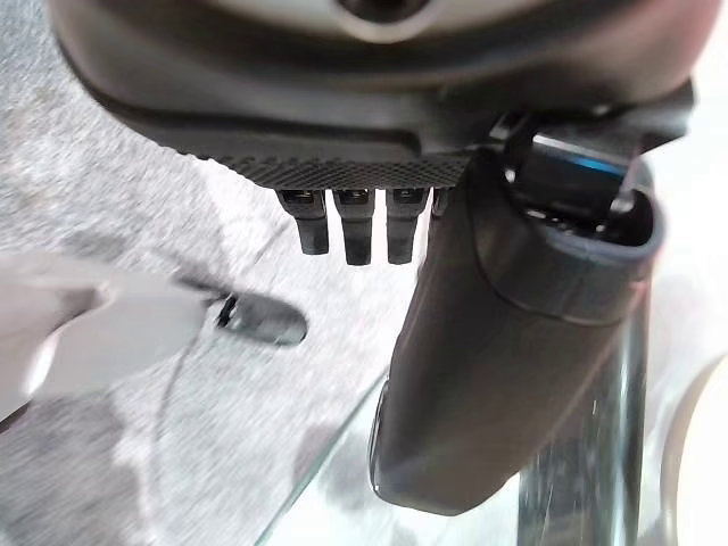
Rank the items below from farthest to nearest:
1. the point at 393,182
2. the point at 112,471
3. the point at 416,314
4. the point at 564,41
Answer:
the point at 112,471 > the point at 393,182 > the point at 416,314 > the point at 564,41

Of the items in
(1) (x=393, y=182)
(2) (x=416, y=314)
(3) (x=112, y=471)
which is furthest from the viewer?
(3) (x=112, y=471)

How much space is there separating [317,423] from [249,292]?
0.223 m

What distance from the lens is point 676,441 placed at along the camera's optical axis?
8.46 inches

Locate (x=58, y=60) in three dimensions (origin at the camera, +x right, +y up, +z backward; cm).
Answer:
(-42.2, 30.3, -44.3)

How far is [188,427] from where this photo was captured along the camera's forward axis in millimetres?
478

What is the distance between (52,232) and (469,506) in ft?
1.869

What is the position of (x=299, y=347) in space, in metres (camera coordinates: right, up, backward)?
(-0.118, -0.090, -0.523)

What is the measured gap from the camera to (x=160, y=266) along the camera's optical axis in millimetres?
469

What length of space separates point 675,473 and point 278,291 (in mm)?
470

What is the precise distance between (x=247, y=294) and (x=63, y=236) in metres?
0.233

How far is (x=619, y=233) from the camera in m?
0.054

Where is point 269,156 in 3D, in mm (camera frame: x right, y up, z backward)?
(-20, 24, -62)

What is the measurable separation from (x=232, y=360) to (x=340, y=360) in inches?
6.20

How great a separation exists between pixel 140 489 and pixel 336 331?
0.332 m

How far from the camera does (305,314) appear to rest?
529mm

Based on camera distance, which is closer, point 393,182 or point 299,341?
point 393,182

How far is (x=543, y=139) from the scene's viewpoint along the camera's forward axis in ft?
0.161

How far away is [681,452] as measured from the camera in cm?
21.0

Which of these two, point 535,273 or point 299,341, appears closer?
point 535,273

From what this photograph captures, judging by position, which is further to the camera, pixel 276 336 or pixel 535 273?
pixel 276 336

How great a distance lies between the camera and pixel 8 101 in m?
0.428

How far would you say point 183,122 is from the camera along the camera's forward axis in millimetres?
52
